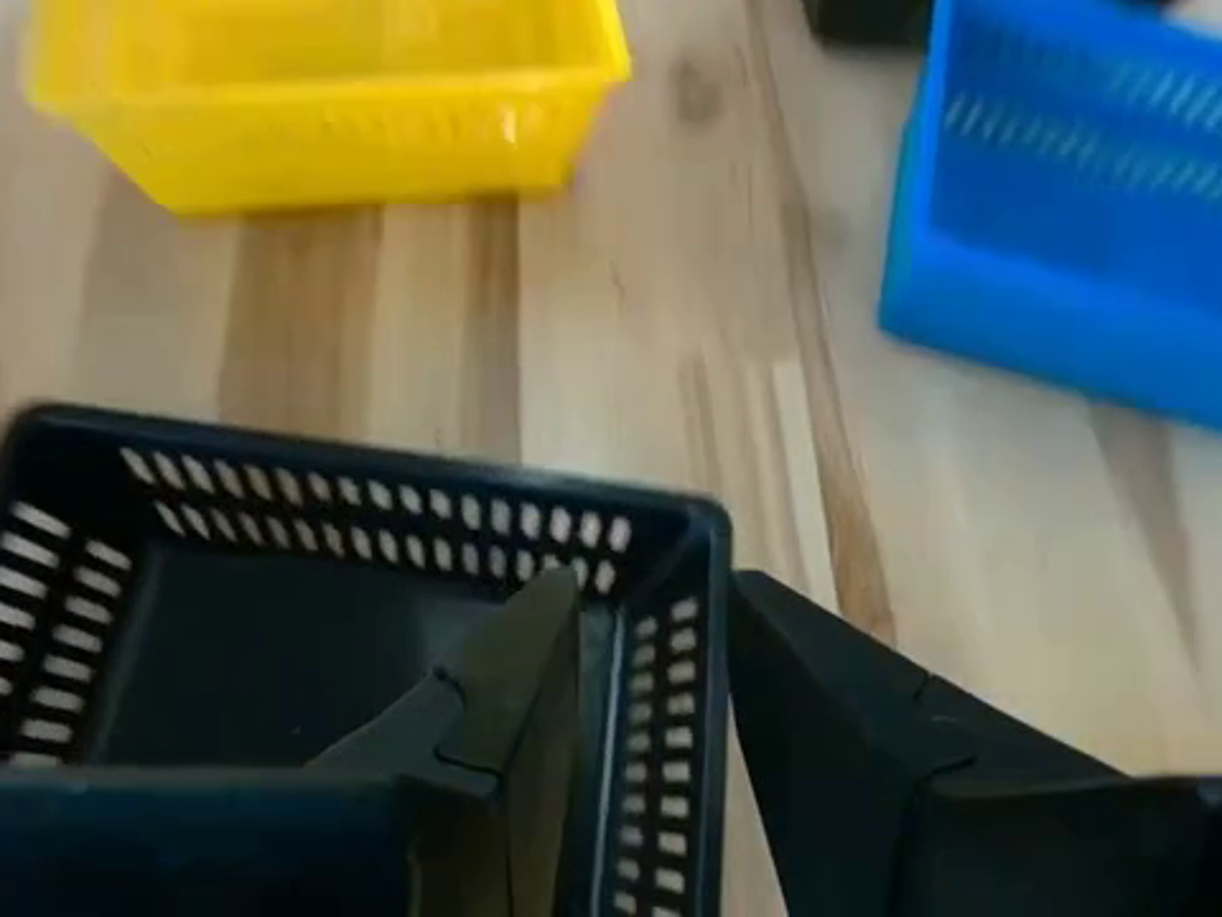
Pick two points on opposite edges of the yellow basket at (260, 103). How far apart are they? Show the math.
Actual span: about 14.3 cm
Edges: (42, 106), (596, 106)
Span in the image = 596 - 42 = 554 px
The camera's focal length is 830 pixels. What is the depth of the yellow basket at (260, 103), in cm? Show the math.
Distance from the camera = focal length * actual span / span in the image = 830 * 14.3 / 554 = 21.4 cm
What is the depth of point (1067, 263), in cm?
29.5
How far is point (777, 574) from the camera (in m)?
0.240
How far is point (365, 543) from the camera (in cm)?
21.2
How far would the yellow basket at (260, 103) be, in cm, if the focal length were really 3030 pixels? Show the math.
Distance from the camera = focal length * actual span / span in the image = 3030 * 14.3 / 554 = 78.2 cm
